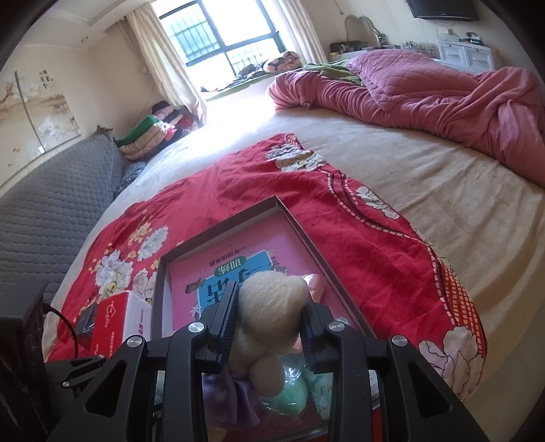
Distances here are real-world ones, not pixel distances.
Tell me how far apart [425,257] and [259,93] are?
115.86 inches

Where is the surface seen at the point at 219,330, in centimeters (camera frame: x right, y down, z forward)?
(-1.9, 3.7, 7.3)

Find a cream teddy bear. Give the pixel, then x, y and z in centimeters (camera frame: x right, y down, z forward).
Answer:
[272, 306], at (0.2, 3.2, 8.7)

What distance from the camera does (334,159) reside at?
412 millimetres

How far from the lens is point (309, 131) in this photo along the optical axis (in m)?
0.59

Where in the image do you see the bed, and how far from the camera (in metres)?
(425, 177), 0.267 metres

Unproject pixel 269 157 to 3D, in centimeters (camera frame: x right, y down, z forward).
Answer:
(0.3, -19.7, 52.7)

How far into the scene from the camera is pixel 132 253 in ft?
1.52

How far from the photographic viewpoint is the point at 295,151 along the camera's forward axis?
0.51 m

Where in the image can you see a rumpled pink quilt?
[442, 88]

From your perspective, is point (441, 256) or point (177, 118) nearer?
point (441, 256)

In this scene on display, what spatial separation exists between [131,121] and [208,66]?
1.54 m

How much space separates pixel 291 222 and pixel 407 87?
51.5cm

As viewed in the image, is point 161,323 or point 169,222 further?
point 169,222

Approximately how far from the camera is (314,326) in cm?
7.6

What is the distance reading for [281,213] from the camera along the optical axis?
0.33m

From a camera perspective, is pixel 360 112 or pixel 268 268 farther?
pixel 360 112

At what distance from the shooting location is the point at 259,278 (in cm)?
10.1

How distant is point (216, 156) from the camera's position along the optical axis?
730 mm
